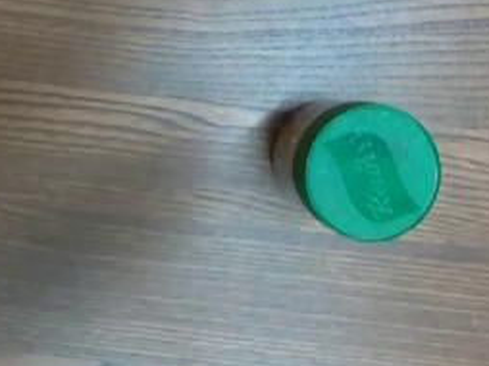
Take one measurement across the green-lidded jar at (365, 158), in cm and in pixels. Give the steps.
Real span ≈ 6.4 cm
Opposite edges: (312, 212), (409, 115)
Span in pixels = √((409 - 312)² + (212 - 115)²) = 137 px
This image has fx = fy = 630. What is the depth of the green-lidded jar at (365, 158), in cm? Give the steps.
Depth = focal length × real span / span in pixels = 630 × 6.4 / 137 = 29.4 cm
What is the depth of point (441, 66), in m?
0.378
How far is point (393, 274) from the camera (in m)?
0.382
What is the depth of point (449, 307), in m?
0.385
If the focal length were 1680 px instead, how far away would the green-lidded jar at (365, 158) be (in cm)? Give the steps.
Depth = focal length × real span / span in pixels = 1680 × 6.4 / 137 = 78.5 cm
